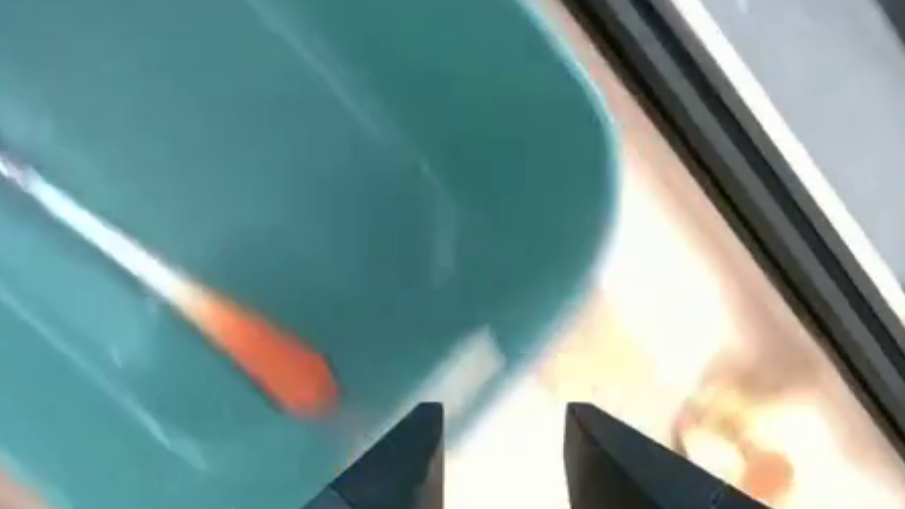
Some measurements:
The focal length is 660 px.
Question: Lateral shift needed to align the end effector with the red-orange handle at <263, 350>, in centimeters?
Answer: left by 6.8 centimeters

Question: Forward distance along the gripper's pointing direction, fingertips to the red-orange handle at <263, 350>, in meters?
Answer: 0.085 meters

